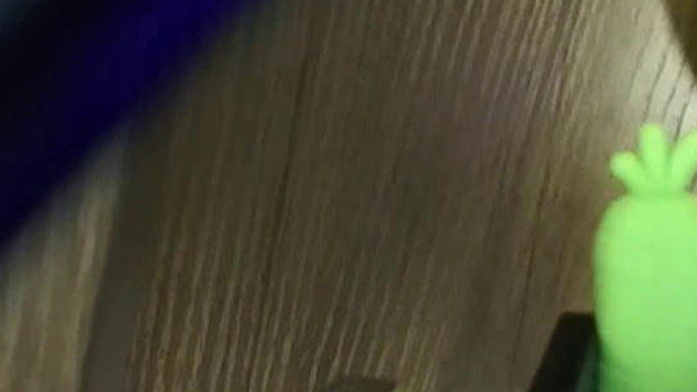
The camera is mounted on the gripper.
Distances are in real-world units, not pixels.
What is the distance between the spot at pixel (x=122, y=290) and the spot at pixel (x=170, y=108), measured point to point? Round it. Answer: 5 centimetres
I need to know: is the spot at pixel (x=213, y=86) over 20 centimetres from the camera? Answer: Yes
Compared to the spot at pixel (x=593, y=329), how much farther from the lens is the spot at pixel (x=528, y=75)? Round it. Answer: 9 centimetres
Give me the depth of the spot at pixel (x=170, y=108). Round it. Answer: 25 centimetres
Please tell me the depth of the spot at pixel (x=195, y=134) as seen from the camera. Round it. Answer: 26 centimetres
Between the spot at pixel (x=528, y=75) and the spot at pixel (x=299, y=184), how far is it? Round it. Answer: 7 centimetres
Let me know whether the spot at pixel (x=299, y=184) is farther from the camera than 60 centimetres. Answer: No
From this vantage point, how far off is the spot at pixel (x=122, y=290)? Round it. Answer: 26 centimetres
